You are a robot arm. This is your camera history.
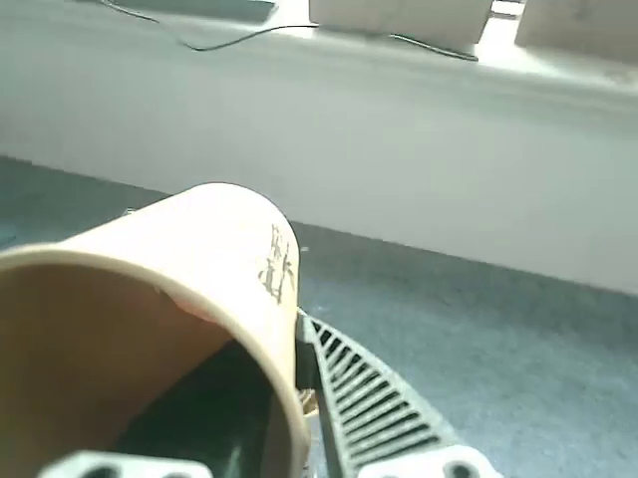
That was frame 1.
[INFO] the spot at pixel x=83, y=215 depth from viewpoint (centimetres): 64.8
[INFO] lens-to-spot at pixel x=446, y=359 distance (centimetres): 46.1
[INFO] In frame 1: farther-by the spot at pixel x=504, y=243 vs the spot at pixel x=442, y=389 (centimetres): 16.7
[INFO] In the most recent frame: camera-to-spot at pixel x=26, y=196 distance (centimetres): 68.3
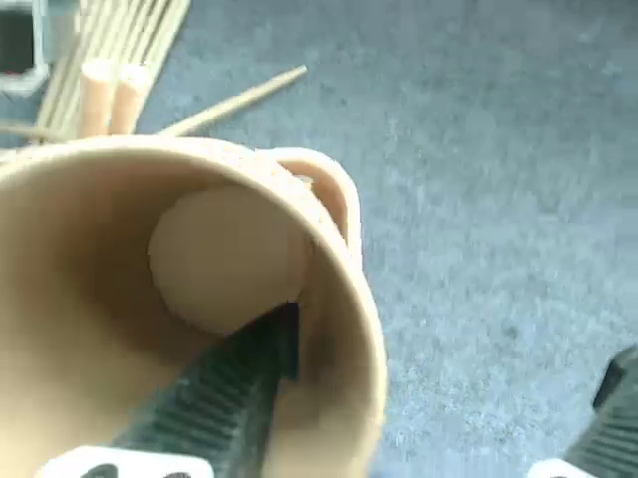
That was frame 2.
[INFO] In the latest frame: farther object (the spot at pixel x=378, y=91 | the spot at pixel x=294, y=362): spot at pixel x=378, y=91
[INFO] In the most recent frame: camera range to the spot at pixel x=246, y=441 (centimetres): 8.8
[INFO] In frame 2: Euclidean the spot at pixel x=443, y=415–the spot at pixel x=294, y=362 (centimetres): 20.6
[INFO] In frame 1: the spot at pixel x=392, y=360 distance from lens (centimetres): 45.9
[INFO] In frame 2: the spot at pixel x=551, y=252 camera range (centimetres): 29.7
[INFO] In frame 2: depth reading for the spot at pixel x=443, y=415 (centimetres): 28.9
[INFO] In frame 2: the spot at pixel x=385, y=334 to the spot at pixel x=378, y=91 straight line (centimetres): 16.1
